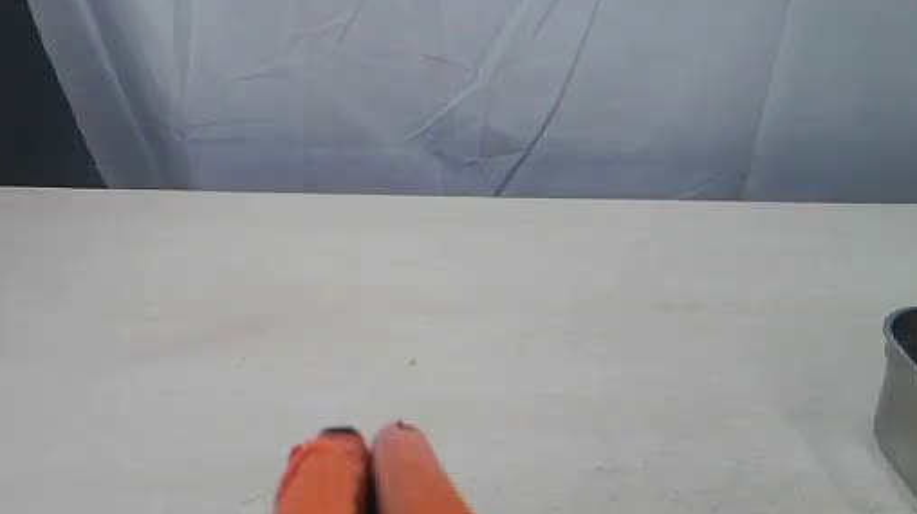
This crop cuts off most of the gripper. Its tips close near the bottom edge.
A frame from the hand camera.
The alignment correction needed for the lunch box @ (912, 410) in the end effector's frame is 24.9 cm right and 13.6 cm down.
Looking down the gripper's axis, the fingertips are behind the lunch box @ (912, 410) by 25.7 cm.
